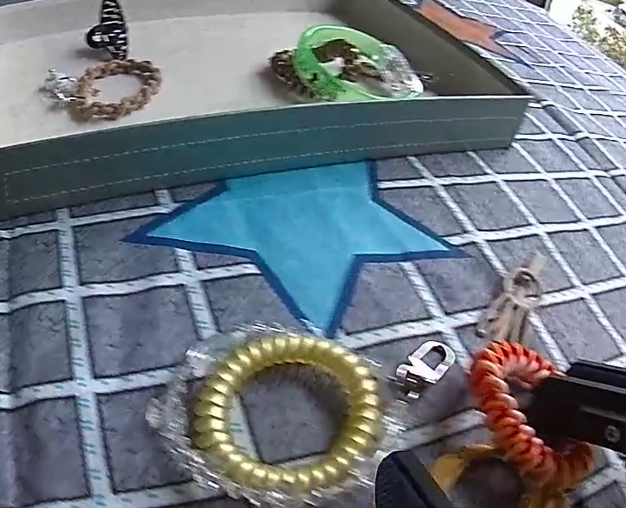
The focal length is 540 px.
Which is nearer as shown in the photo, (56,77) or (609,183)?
(56,77)

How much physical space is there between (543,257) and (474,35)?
0.303 meters

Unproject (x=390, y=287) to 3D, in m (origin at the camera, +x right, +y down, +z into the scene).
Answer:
(0.030, 0.012, 0.205)

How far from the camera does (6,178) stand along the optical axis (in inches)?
7.10

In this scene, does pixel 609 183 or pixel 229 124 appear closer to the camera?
pixel 229 124

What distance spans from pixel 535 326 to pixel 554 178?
4.98 inches

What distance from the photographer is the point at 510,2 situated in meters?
0.600

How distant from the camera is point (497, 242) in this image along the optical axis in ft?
0.784

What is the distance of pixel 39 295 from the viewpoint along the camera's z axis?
169mm

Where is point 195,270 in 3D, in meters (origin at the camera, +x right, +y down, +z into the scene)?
(-0.043, 0.006, 0.193)

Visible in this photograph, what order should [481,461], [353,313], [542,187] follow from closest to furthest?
[481,461], [353,313], [542,187]

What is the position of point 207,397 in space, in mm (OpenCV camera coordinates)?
(-30, 42, 149)

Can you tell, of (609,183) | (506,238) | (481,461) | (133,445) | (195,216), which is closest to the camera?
(133,445)

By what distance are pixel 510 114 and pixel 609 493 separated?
202 mm

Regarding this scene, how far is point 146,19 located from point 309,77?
15.9cm

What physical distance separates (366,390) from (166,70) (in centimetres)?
22.7

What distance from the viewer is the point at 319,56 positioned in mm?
300

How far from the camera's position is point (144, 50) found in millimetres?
315

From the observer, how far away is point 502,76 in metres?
0.303

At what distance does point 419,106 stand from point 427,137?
0.023 metres

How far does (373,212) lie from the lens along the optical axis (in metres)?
0.235

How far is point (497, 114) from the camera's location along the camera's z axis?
0.919 feet
